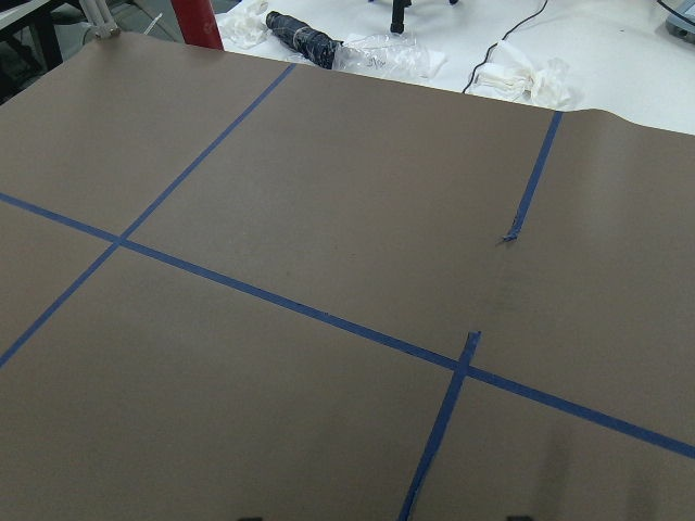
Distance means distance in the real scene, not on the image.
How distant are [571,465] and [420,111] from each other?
472 mm

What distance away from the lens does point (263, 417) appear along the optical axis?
0.426m

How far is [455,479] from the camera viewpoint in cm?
38.0

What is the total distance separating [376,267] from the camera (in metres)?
0.516

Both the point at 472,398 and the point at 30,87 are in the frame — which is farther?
the point at 30,87

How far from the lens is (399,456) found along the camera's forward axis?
1.297ft

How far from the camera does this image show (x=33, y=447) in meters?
0.429

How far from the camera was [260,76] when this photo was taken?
0.775 meters

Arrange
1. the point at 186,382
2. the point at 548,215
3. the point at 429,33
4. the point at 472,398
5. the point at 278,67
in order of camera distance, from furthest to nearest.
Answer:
the point at 429,33, the point at 278,67, the point at 548,215, the point at 186,382, the point at 472,398

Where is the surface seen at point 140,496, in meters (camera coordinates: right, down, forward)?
(-0.162, 0.183, 0.395)

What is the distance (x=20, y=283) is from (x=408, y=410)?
440 millimetres

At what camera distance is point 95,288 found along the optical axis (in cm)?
53.5

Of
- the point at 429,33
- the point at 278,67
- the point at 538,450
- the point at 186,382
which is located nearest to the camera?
the point at 538,450

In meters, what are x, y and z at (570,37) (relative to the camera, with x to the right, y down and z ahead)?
(0.426, -0.433, 0.964)

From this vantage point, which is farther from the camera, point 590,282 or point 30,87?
point 30,87

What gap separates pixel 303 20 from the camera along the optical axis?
1.100 meters

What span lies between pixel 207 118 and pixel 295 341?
40.0 cm

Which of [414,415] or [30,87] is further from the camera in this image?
[30,87]

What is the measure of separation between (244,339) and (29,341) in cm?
21.9

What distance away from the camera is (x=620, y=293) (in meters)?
0.469

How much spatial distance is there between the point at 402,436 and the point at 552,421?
0.119m

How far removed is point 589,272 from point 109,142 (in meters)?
0.628

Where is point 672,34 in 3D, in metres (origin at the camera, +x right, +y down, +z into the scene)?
(0.609, -0.431, 0.940)
